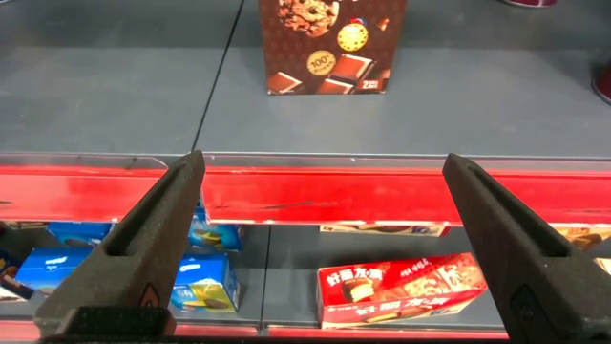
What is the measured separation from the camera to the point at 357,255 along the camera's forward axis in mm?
566

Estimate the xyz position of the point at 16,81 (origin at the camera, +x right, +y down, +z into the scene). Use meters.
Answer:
(-0.235, -0.073, 0.252)

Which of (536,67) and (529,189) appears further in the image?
(536,67)

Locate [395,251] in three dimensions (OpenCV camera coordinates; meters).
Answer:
(0.166, 0.147, 0.566)

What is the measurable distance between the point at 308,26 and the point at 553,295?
0.591ft

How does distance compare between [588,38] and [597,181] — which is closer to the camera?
[597,181]

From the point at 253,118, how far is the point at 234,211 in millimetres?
66

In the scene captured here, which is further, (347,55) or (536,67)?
(536,67)

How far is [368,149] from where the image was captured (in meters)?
0.198

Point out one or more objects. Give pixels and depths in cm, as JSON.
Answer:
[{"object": "red box", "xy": [410, 286], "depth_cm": 42.9}]

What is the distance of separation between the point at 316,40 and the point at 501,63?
16.6cm

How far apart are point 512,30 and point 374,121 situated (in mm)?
194

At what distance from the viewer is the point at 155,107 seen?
0.230 metres

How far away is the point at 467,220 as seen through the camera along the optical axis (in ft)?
0.356

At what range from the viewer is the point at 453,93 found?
0.234 metres

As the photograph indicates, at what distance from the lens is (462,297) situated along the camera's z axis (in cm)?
44.0

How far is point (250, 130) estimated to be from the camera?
212mm

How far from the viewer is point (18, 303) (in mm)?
523
